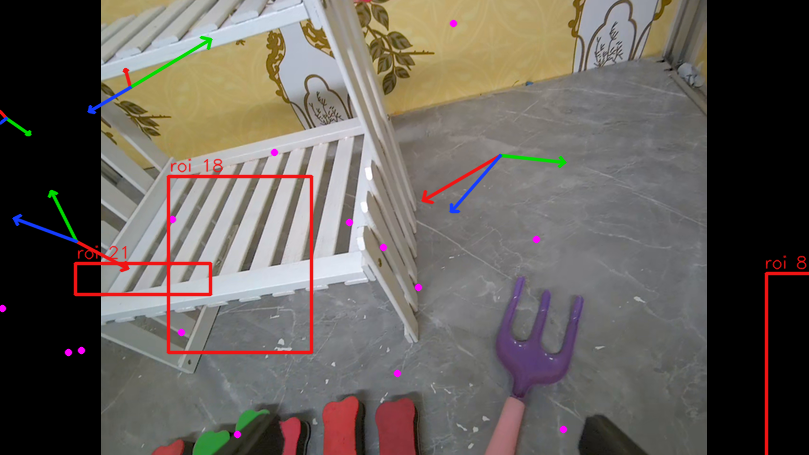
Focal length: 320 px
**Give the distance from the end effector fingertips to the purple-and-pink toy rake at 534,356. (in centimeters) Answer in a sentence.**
From the end effector fingertips to the purple-and-pink toy rake at 534,356 it is 24.7 cm.

